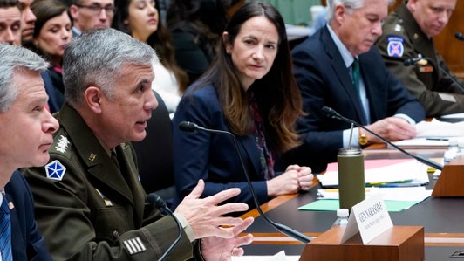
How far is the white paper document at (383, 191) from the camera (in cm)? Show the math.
Edges: (316, 193), (431, 193)
Actual size: about 37.0 cm
Size in pixels = 431 - 316 = 115 px
Focal length: about 1500 px
Depth = focal length * actual size / size in pixels = 1500 * 37.0 / 115 = 482.6 cm
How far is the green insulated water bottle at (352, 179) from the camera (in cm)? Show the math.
Edges: (346, 148), (349, 212)
Actual size: about 18.2 cm
Size in pixels = sqrt((349 - 346)^2 + (212 - 148)^2) = 64 px
Depth = focal length * actual size / size in pixels = 1500 * 18.2 / 64 = 426.6 cm
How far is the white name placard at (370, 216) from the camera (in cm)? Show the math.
Edges: (340, 243), (388, 211)
Actual size: about 12.4 cm
Size in pixels = sqrt((388 - 340)^2 + (243 - 211)^2) = 58 px
Depth = focal length * actual size / size in pixels = 1500 * 12.4 / 58 = 320.7 cm
